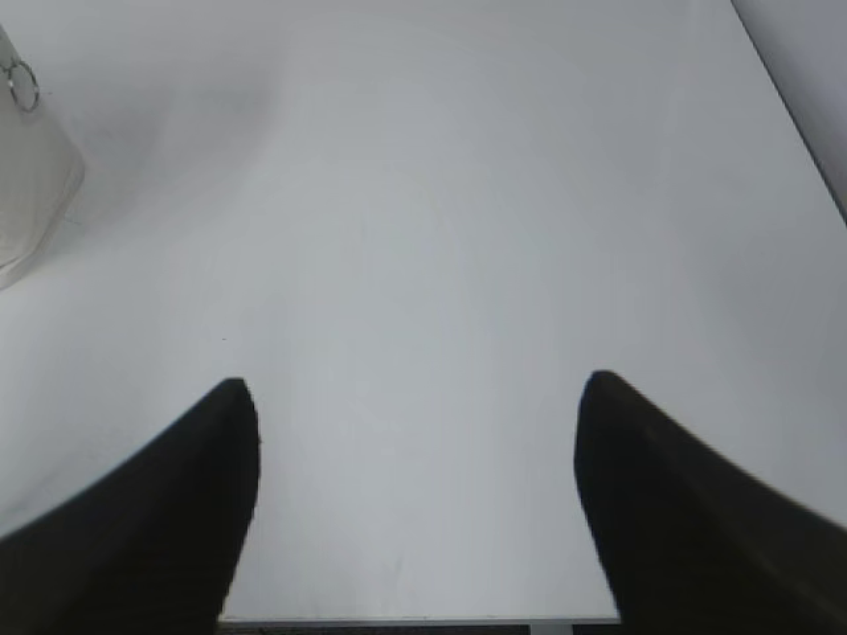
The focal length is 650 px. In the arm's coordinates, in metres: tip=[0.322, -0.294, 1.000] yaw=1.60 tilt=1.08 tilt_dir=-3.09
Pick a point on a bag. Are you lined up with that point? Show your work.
Bag: at (43, 171)
Where the gripper would land if lowered straight down: (441, 632)
Gap right in the image: about -0.211 m
Gap up in the image: about 0.227 m
Image right, in the arm's axes = (cos(yaw), sin(yaw)) = (cos(1.60), sin(1.60)) = (-0.029, 1.000)
Image up, in the arm's axes = (-sin(yaw), cos(yaw)) = (-1.000, -0.029)
Move = gap right * image right + gap up * image up = -0.211 * (-0.029, 1.000) + 0.227 * (-1.000, -0.029) = (-0.221, -0.218) m
Goal = tip + move = (0.322, -0.294) + (-0.221, -0.218) = (0.101, -0.512) m
Length of the move = sqrt((-0.221)^2 + (-0.218)^2) = 0.310 m
Lined up (within 0.02 m)? 0.310 >= 0.02, so no
